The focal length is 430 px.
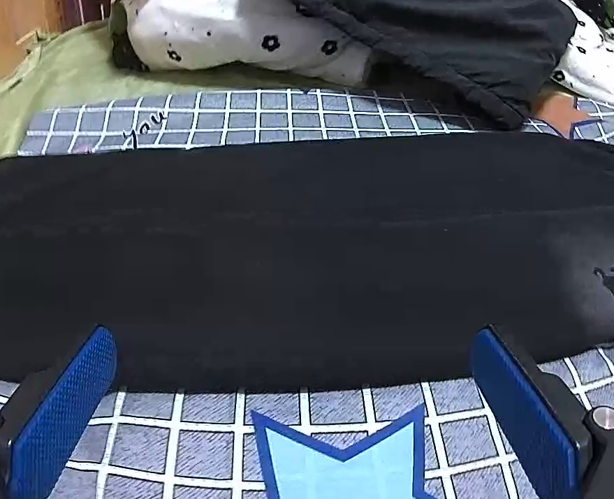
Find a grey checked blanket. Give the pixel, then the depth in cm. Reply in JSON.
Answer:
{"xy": [231, 425], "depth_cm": 26.1}

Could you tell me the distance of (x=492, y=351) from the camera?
0.340 feet

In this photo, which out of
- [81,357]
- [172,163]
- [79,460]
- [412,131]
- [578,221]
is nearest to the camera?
[81,357]

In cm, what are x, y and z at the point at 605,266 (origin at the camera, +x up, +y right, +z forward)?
(-2.4, 28.8, 34.2)

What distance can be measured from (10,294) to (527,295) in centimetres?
43.1

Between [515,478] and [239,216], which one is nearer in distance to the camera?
[515,478]

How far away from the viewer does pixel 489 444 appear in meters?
0.25

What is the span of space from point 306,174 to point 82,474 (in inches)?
13.82

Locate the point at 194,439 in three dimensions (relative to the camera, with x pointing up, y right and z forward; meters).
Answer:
(-0.124, -0.070, 0.251)

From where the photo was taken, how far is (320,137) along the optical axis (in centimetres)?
52.6

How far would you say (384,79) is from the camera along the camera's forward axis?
633mm

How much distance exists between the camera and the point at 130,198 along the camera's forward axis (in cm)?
41.2

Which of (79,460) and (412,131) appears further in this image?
(412,131)

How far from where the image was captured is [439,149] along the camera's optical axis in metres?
0.48

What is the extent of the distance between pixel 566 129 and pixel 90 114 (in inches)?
28.60

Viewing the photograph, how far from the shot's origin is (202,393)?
278mm

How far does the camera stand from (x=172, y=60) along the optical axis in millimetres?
636

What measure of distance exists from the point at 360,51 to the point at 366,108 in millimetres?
115

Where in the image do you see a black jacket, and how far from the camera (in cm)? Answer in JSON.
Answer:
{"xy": [414, 13], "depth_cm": 50.7}

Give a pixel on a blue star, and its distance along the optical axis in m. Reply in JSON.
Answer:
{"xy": [344, 495], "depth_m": 0.228}
